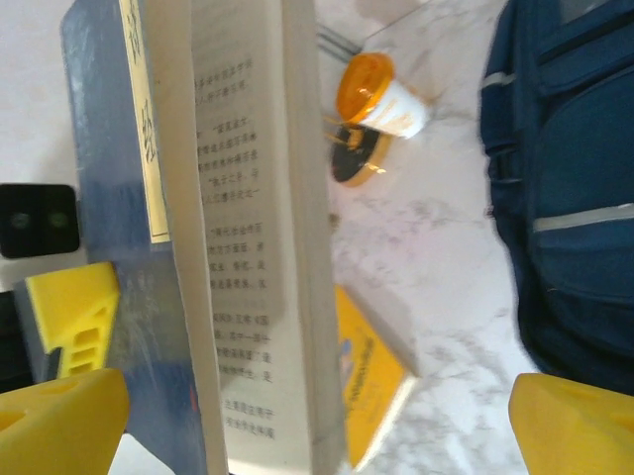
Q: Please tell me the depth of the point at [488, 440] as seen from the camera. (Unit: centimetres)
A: Depth: 33.1 centimeters.
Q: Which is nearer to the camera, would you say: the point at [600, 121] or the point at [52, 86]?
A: The point at [600, 121] is nearer the lens.
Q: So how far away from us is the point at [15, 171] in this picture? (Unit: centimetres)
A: 58.0 centimeters from the camera.
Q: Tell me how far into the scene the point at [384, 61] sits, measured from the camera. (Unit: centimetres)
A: Depth: 47.1 centimeters.
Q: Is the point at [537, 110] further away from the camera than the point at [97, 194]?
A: Yes
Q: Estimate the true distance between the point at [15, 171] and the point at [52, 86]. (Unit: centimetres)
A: Roughly 14.7 centimeters.
